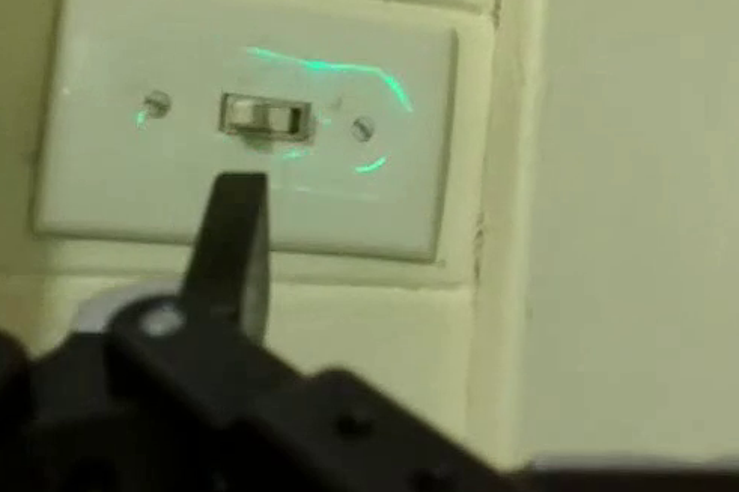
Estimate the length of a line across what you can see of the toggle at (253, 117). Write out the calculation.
Physical size ≈ 2.6 cm
Opposite edges: (219, 113), (310, 124)
Apparent size = sqrt((310 - 219)^2 + (124 - 113)^2) = 92 px
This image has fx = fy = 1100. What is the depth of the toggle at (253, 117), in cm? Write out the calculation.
Depth = focal length * physical size / apparent size = 1100 * 2.6 / 92 = 31.1 cm
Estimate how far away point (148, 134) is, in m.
0.29
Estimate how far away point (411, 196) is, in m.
0.32
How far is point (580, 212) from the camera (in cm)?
33.0
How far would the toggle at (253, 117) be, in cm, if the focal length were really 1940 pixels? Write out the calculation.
Depth = focal length * physical size / apparent size = 1940 * 2.6 / 92 = 54.8 cm
